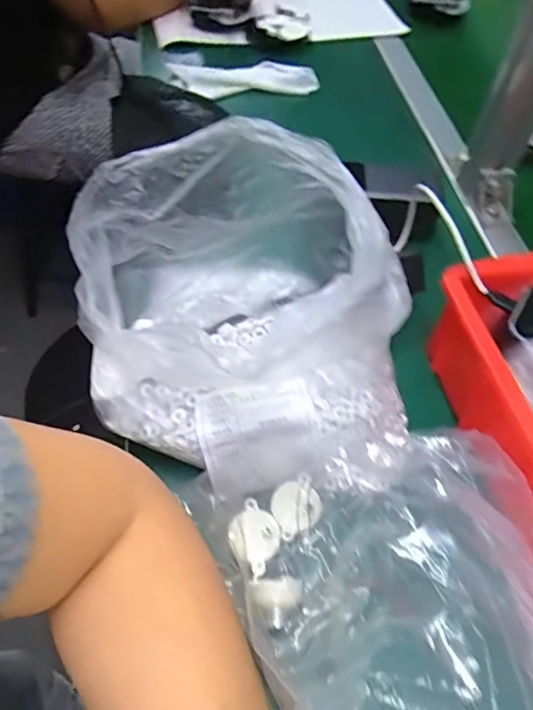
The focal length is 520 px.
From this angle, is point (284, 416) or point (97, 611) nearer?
point (97, 611)

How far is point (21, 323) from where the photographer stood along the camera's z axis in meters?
1.34

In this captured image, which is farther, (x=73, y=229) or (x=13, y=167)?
(x=13, y=167)

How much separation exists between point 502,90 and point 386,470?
0.38m

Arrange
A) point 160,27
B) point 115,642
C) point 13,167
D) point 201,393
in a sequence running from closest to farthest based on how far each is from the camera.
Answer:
point 115,642, point 201,393, point 160,27, point 13,167

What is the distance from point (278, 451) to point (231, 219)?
0.15 m

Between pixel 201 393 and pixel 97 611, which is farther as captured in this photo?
pixel 201 393

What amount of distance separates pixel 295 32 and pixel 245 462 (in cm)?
65.3

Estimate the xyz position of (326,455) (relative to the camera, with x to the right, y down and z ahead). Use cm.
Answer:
(4.1, 6.8, 34.9)

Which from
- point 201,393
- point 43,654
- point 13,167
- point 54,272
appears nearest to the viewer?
point 201,393

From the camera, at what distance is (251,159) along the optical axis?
12.17 inches

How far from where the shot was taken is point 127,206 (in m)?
0.29

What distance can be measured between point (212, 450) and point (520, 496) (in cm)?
18.5

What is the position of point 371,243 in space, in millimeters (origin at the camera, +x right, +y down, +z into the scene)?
(53, -56, 260)

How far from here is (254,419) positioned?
326mm

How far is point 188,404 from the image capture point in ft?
1.16

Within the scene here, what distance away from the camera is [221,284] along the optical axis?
0.41m

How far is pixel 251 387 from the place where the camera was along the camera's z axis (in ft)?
1.14

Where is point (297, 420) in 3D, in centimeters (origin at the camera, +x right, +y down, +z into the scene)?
(2.0, 4.2, 33.1)

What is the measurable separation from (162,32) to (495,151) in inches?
21.68

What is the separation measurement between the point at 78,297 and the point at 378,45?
1.939ft

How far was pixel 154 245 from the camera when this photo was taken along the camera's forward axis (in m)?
0.36

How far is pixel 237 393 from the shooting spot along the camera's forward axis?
34.7 cm
